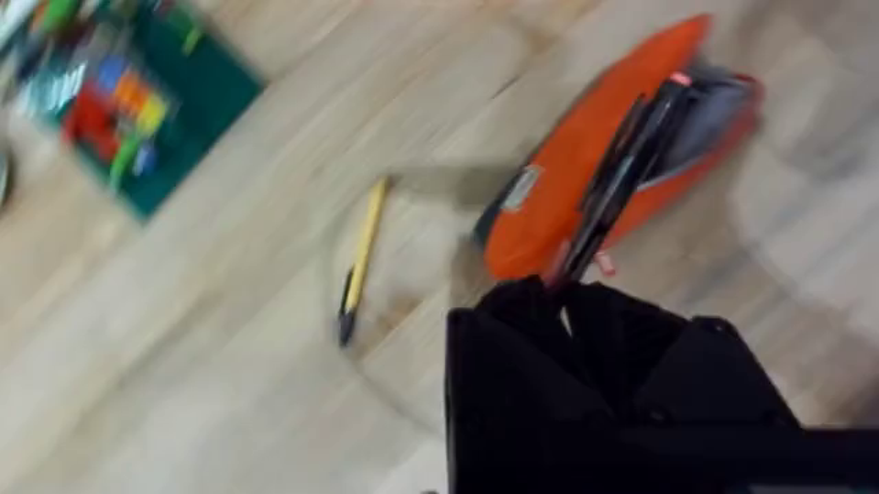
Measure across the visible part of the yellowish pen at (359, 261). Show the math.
Actual size ≈ 14.6 cm
Edge pixels: (340, 343), (379, 180)
Apparent size = sqrt((379 - 340)^2 + (343 - 180)^2) = 168 px
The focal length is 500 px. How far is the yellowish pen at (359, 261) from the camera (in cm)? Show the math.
Depth = focal length * actual size / apparent size = 500 * 14.6 / 168 = 43.5 cm
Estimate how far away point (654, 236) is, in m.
0.426
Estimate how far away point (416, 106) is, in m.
0.433
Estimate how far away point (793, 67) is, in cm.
41.7
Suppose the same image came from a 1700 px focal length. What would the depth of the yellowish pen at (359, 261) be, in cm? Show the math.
Depth = focal length * actual size / apparent size = 1700 * 14.6 / 168 = 147.7 cm
